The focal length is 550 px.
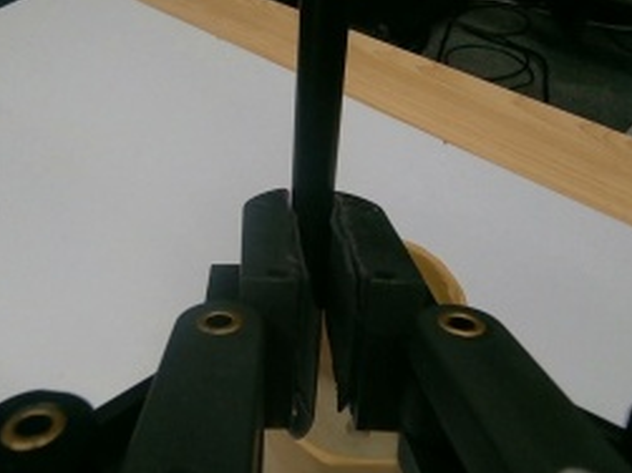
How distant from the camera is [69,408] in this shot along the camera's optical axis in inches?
2.35

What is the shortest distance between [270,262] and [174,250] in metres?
0.21

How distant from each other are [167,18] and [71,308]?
0.917ft

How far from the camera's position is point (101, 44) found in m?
0.41

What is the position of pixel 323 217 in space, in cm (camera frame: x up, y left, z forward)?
(0.4, -0.1, 10.3)

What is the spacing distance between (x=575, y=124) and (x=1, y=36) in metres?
0.44

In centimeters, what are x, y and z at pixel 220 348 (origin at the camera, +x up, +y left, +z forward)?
(-1.4, 1.2, 6.8)

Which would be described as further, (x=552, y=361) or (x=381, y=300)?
(x=552, y=361)

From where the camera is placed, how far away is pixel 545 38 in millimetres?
1657

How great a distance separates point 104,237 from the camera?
0.28 metres

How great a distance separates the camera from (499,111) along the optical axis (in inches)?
15.13

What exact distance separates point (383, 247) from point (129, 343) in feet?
0.62

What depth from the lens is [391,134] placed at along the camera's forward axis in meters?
0.34

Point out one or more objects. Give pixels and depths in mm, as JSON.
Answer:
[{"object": "pen", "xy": [321, 79], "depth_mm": 90}, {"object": "cup", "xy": [333, 471], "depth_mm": 139}]

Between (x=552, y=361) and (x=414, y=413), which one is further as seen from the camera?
(x=552, y=361)

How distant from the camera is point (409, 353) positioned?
78 millimetres

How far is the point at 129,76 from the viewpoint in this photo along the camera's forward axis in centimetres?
38.4
